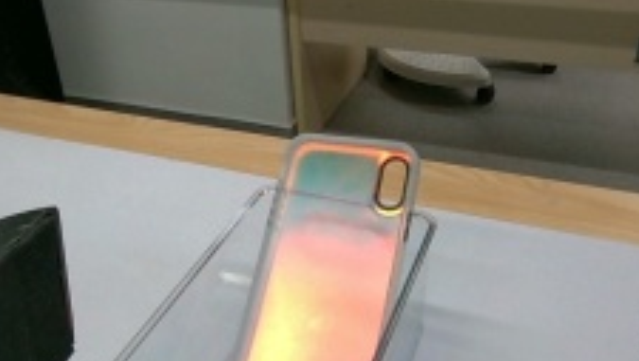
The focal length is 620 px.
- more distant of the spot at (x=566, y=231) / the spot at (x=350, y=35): the spot at (x=350, y=35)
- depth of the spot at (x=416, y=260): 0.3 m
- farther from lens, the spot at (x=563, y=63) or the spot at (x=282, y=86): the spot at (x=282, y=86)
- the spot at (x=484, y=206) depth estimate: 0.5 m
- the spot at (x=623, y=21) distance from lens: 1.3 m
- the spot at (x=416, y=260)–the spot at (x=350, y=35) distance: 1.3 m
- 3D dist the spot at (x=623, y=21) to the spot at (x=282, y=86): 0.8 m
